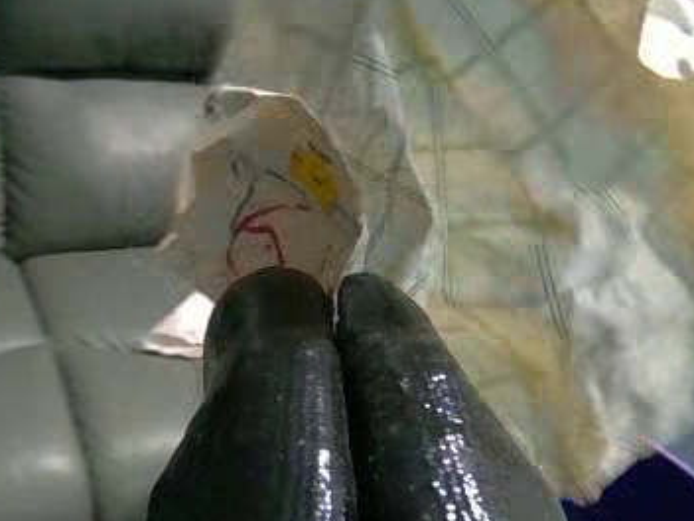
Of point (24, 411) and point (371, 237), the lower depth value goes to point (371, 237).
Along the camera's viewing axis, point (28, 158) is 100.1 centimetres out.
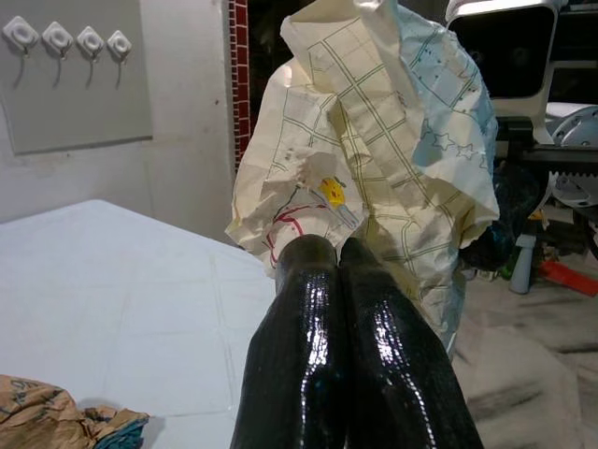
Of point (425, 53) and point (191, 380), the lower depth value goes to point (425, 53).
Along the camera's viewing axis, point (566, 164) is 15.8 centimetres out.
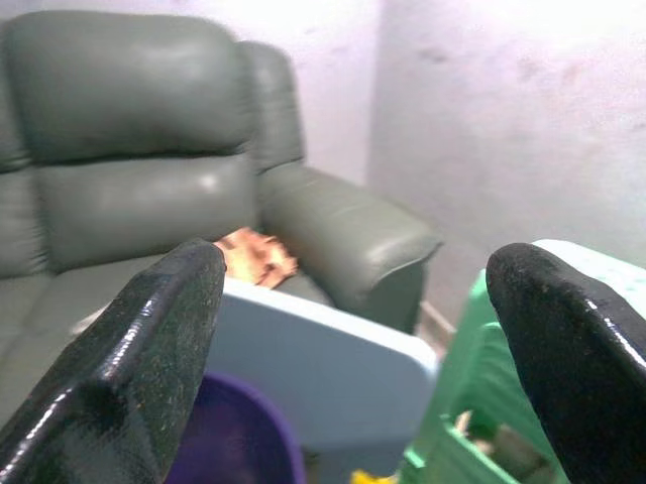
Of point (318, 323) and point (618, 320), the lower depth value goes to point (618, 320).
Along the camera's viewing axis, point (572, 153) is 82.9 centimetres out.
